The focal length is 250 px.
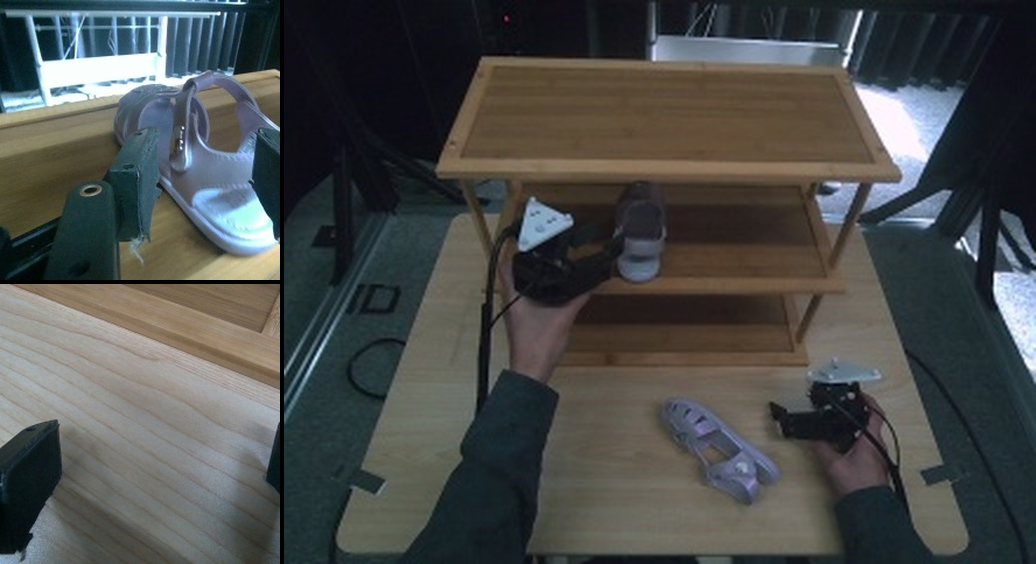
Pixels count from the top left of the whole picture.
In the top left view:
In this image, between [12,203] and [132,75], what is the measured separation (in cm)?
165.6

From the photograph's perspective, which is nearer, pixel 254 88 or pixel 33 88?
pixel 254 88

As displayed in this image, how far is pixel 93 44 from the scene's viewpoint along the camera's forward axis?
2092 mm

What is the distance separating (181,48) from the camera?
2196mm

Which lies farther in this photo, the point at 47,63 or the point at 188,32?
the point at 188,32

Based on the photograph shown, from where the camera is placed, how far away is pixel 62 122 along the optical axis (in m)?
0.243

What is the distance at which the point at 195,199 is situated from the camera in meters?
0.143

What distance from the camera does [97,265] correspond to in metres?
0.051

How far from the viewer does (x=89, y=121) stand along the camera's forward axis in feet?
0.804

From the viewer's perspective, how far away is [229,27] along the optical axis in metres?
2.195

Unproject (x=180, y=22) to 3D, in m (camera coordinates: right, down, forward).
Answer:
(0.337, -0.977, 2.077)

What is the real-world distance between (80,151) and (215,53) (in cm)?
236.8

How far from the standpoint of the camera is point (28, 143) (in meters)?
0.217

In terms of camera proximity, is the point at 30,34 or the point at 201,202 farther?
the point at 30,34

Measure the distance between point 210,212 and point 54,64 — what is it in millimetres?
1582

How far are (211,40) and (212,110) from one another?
7.334 feet

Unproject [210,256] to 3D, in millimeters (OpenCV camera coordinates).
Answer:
(38, 63, 132)
